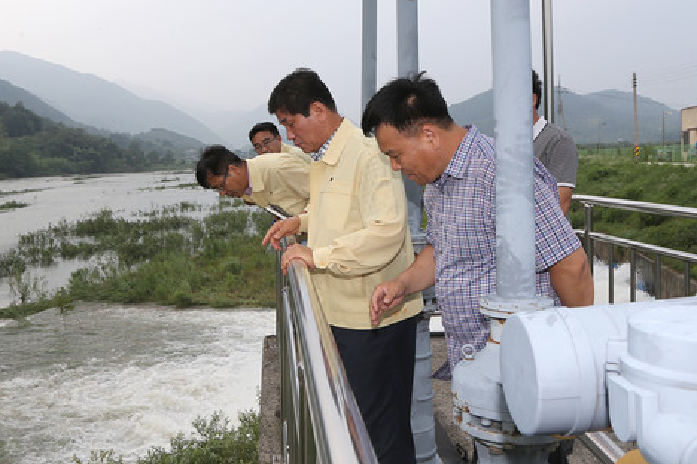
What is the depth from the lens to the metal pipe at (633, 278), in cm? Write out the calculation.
Edge pixels: (632, 248), (633, 301)
Actual size parallel to the image plane ≈ 27.9 cm
Apparent size = √((633 − 632)² + (301 − 248)²) = 53 px
Focal length ≈ 660 px
Distance from the camera = focal length × actual size ÷ apparent size = 660 × 27.9 ÷ 53 = 347.4 cm
